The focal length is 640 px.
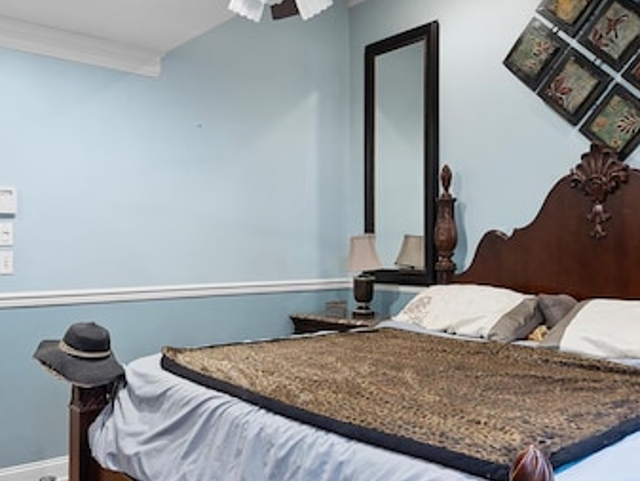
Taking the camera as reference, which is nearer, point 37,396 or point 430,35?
point 37,396

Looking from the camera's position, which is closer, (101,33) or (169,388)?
(169,388)

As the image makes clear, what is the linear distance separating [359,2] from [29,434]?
345 cm

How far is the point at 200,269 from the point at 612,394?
2.66m

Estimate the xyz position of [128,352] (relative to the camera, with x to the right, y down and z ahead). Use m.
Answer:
(-1.08, 0.64, 3.62)

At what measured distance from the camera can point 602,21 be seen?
3.21 metres

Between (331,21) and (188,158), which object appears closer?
(188,158)

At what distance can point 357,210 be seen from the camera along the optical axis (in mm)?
4609

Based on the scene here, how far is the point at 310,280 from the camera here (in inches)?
176

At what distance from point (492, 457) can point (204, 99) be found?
10.4ft

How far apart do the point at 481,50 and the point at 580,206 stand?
1148 millimetres

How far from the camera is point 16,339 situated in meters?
3.26

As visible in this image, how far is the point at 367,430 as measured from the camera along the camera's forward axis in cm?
146

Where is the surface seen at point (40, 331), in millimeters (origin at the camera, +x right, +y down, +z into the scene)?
(-1450, 477, 3336)

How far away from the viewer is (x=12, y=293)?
3.25 meters

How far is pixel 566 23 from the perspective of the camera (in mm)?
3347

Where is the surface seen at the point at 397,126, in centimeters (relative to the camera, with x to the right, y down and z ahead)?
(52, -75, 431)

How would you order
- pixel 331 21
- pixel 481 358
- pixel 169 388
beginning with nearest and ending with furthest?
pixel 169 388 < pixel 481 358 < pixel 331 21

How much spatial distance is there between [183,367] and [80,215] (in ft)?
5.39

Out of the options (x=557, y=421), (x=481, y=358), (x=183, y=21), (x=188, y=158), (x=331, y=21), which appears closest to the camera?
(x=557, y=421)

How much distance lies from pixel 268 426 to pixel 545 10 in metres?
2.80

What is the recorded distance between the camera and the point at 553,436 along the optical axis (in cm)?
137

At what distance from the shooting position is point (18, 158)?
3286mm
